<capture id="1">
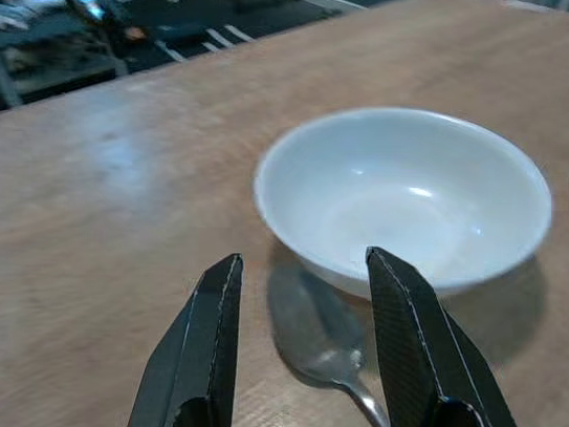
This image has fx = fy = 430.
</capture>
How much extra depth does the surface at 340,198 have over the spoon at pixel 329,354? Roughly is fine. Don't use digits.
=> eighty millimetres
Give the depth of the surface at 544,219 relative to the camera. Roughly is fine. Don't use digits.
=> two hundred three millimetres
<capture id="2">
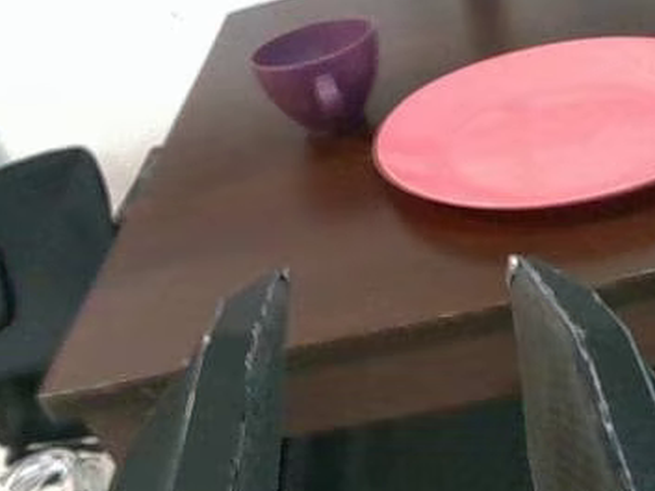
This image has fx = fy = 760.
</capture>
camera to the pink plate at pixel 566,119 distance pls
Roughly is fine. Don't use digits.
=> four hundred sixty millimetres
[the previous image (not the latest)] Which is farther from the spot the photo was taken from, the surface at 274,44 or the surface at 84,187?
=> the surface at 274,44
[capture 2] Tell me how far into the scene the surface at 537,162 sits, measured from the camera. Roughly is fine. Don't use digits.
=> four hundred twenty-nine millimetres
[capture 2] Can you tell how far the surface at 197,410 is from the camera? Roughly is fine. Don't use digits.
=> seventy-seven millimetres
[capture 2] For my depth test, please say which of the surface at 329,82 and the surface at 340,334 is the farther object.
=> the surface at 329,82
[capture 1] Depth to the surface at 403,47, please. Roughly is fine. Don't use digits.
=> four hundred ninety-one millimetres
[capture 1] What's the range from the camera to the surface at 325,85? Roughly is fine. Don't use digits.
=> four hundred twenty-nine millimetres
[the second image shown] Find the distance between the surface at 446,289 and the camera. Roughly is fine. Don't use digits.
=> three hundred seventy-six millimetres
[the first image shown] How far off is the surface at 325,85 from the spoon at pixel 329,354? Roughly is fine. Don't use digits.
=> three hundred three millimetres
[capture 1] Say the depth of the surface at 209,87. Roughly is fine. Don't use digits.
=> four hundred forty-six millimetres
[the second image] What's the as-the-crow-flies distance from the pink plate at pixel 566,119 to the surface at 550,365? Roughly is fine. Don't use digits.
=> four hundred millimetres
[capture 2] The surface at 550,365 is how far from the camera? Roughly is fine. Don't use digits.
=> ninety millimetres
